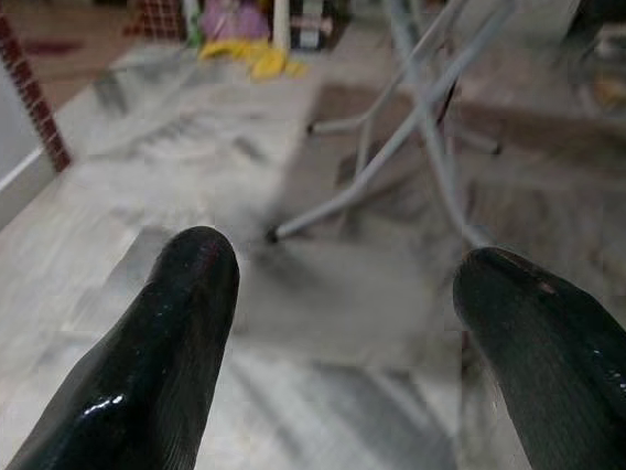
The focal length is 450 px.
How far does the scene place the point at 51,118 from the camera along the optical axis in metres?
1.179

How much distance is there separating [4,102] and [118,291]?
53.4 cm

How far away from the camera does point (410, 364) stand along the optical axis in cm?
87.3

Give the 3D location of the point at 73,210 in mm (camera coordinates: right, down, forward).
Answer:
(-608, -63, 1146)

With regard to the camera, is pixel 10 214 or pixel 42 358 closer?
pixel 42 358

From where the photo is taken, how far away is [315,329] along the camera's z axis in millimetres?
917

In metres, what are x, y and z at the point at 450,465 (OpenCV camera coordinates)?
(0.236, 0.395, 0.749)

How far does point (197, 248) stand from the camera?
3.55 inches

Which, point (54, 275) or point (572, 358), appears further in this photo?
point (54, 275)

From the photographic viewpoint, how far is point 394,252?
1.069 metres

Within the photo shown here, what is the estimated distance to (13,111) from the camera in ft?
3.561

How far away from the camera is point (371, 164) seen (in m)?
0.963

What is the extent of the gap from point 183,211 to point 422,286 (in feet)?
2.052

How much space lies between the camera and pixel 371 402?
0.820m

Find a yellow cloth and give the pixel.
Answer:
(256, 57)

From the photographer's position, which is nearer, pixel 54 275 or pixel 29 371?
pixel 29 371

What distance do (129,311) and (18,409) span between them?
92.4cm
